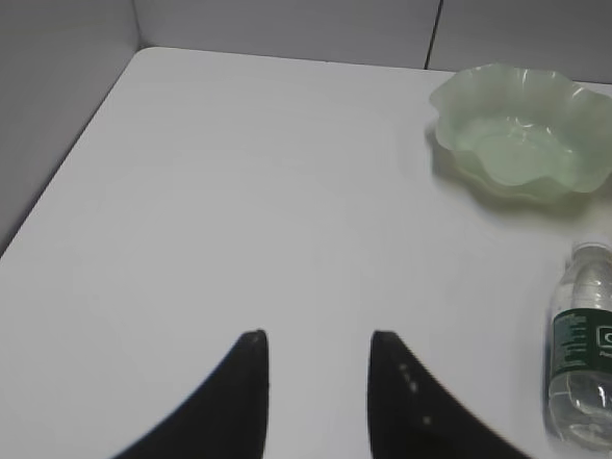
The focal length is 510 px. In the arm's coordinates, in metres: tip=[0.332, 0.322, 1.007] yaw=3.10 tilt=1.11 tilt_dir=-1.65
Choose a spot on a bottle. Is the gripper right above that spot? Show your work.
Bottle: pixel (595, 359)
Going straight down, the gripper lands: below the picture
Error right in the picture ≈ 0.194 m
Error up in the picture ≈ 0.104 m
Picture right, in the arm's axes = (cos(yaw), sin(yaw)) = (cos(3.10), sin(3.10)) = (-0.999, 0.042)
Picture up, in the arm's axes = (-sin(yaw), cos(yaw)) = (-0.042, -0.999)
Move = error right * picture right + error up * picture up = 0.194 * (-0.999, 0.042) + 0.104 * (-0.042, -0.999) = (-0.198, -0.096) m
Target = tip + move = (0.332, 0.322) + (-0.198, -0.096) = (0.134, 0.226) m
Length of the move = sqrt((-0.198)^2 + (-0.096)^2) = 0.220 m
Lined up (within 0.02 m)? 0.220 >= 0.02, so no
